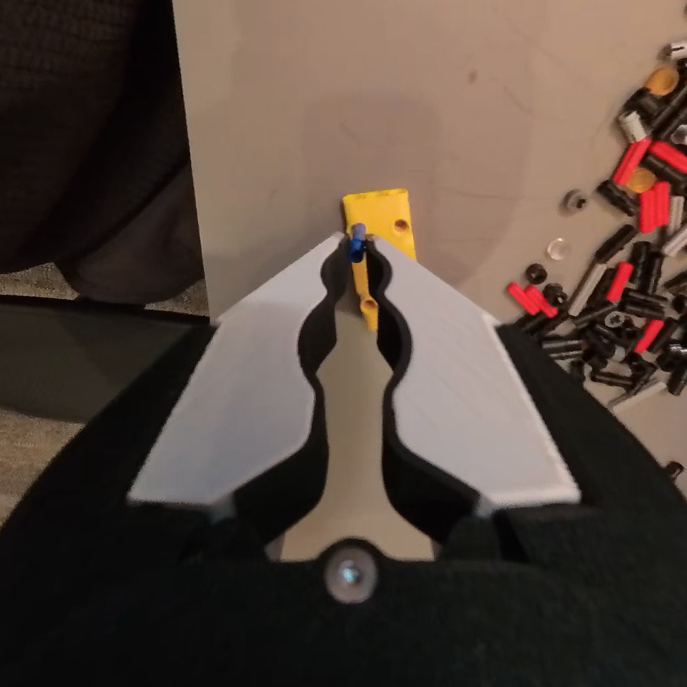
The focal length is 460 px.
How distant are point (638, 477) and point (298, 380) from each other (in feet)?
0.180

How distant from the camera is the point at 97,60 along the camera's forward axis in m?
0.146

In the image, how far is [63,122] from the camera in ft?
0.519

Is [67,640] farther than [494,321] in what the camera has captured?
No

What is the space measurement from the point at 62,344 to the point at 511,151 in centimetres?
29.4

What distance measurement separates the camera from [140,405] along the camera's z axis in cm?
8.2

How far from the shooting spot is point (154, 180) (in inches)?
9.00

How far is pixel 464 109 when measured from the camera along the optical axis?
0.142m

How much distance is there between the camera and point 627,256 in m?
0.166

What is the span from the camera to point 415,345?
0.300 ft

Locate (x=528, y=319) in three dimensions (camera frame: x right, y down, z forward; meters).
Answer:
(0.076, -0.012, 0.183)

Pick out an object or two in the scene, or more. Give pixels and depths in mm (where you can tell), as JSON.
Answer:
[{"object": "yellow beam", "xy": [386, 216], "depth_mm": 160}, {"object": "desk", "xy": [350, 32], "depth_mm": 133}, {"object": "small blue pin", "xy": [356, 241]}]

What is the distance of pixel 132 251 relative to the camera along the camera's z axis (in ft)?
0.884

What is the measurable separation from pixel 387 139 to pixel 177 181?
0.442 feet

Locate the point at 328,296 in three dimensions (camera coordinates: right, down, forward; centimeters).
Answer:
(-0.3, -1.2, 10.3)

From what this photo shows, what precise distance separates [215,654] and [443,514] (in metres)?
0.036
